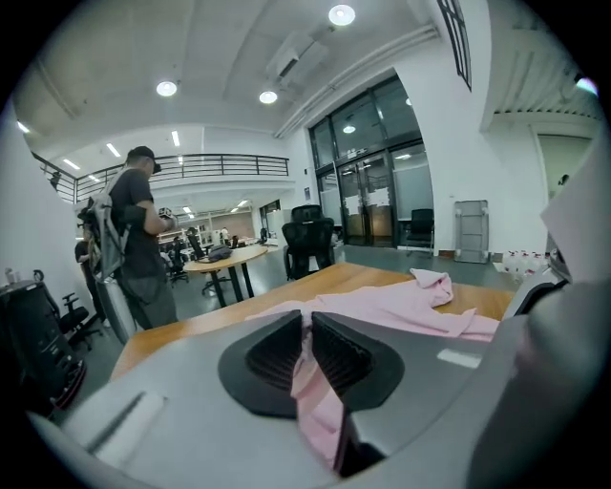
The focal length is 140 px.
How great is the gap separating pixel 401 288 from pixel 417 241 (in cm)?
307.9

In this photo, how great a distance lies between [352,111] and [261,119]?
340.9 cm

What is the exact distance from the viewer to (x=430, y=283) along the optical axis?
0.38 metres

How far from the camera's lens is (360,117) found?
10.629 ft

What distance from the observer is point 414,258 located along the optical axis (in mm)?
2567

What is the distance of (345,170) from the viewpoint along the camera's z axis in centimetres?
407.2

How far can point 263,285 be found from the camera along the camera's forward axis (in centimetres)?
266.3

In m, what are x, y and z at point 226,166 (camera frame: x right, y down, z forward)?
(-2.608, -2.569, 4.250)

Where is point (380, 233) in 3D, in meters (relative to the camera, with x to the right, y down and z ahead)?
(2.093, -0.232, 3.653)

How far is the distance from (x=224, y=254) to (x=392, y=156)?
13.516 ft

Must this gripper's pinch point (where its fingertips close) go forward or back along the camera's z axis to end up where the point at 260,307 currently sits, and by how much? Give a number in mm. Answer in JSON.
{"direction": "forward", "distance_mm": 349}

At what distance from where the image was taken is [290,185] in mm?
5566

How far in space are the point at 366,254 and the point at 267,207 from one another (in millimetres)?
5226

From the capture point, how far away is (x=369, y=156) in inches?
131.53

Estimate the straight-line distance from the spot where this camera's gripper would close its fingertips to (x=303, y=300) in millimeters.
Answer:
394

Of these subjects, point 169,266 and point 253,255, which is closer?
point 253,255

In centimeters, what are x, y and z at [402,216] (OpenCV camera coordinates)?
(242.5, -63.2, 311.1)

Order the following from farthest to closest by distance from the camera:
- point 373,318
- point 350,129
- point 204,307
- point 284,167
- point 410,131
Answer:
point 284,167, point 350,129, point 410,131, point 204,307, point 373,318

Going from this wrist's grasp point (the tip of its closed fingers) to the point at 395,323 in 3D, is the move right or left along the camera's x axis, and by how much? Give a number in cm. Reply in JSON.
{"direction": "right", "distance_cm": 20.9}

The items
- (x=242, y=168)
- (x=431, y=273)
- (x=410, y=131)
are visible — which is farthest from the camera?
(x=242, y=168)

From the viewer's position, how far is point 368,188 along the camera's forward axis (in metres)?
3.63

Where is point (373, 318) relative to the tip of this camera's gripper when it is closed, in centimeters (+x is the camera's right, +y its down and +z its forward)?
(16.8, 13.9, 20.6)

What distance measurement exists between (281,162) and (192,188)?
136.02 inches

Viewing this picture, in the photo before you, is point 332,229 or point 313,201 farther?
point 313,201

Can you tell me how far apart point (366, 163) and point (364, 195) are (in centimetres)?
88.2

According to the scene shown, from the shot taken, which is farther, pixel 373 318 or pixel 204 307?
pixel 204 307

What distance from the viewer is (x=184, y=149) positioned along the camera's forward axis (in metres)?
4.10
